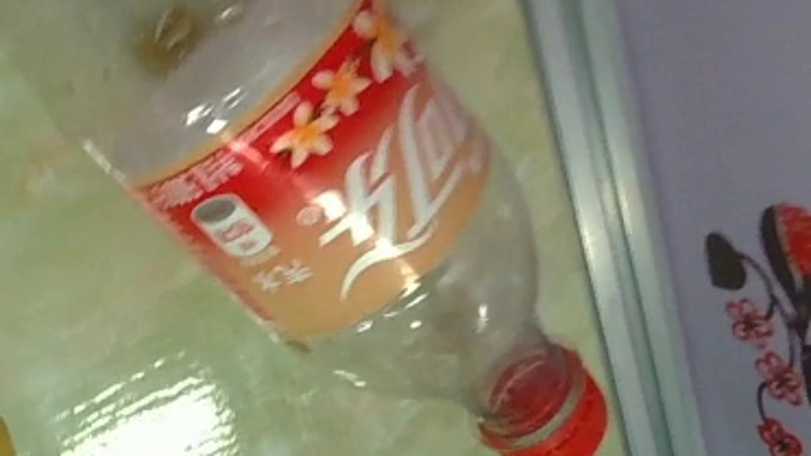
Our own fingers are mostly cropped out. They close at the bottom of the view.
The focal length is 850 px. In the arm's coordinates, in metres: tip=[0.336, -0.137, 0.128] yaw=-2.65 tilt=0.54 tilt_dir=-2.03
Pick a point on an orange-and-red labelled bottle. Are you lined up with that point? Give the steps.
Orange-and-red labelled bottle: pixel (306, 156)
Spot straight below the gripper: (274, 280)
Error right in the image ≈ 0.005 m
Error up in the image ≈ 0.024 m
Image right, in the arm's axes = (cos(yaw), sin(yaw)) = (cos(-2.65), sin(-2.65)) = (-0.882, -0.472)
Image up, in the arm's axes = (-sin(yaw), cos(yaw)) = (0.472, -0.882)
Move = error right × image right + error up × image up = 0.005 × (-0.882, -0.472) + 0.024 × (0.472, -0.882) = (0.007, -0.024) m
Goal = tip + move = (0.336, -0.137) + (0.007, -0.024) = (0.343, -0.161) m
Distance to move = √(0.007² + (-0.024)²) = 0.025 m
Lined up (within 0.02 m)? 0.025 ≥ 0.02, so no
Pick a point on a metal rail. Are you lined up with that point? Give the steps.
Metal rail: pixel (567, 68)
Spot straight below the gripper: (274, 280)
Error right in the image ≈ 0.119 m
Error up in the image ≈ 0.026 m
Image right, in the arm's axes = (cos(yaw), sin(yaw)) = (cos(-2.65), sin(-2.65)) = (-0.882, -0.472)
Image up, in the arm's axes = (-sin(yaw), cos(yaw)) = (0.472, -0.882)
Move = error right × image right + error up × image up = 0.119 × (-0.882, -0.472) + 0.026 × (0.472, -0.882) = (-0.093, -0.079) m
Goal = tip + move = (0.336, -0.137) + (-0.093, -0.079) = (0.243, -0.216) m
Distance to move = √((-0.093)² + (-0.079)²) = 0.122 m
Lined up (within 0.02 m)? 0.122 ≥ 0.02, so no
